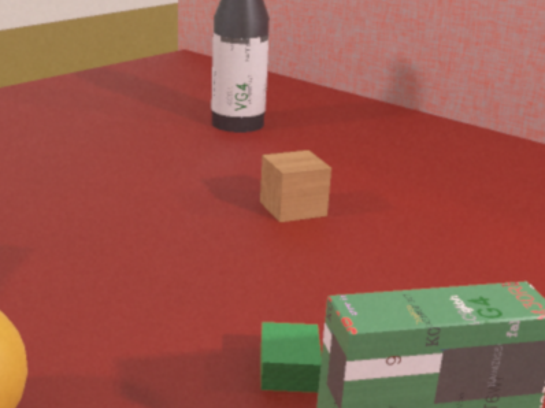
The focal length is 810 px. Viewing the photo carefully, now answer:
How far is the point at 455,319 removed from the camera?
0.32 meters

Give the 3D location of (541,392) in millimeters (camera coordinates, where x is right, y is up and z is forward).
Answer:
(109, -77, 337)

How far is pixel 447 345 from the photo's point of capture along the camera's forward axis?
31.5cm

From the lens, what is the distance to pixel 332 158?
2.232 feet

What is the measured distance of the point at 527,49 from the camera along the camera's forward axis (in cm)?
72.6

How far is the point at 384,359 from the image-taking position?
311 millimetres

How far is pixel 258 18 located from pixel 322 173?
198mm

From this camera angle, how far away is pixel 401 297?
1.075 ft

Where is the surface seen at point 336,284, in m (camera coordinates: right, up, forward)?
(0.038, -0.048, 0.485)

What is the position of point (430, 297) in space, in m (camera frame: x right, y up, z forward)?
(0.063, -0.038, 0.329)

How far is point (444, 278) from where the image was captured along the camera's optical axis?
49.9 centimetres

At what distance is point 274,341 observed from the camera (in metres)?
0.40

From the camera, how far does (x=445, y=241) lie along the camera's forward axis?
546 millimetres

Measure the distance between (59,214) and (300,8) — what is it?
0.43 metres
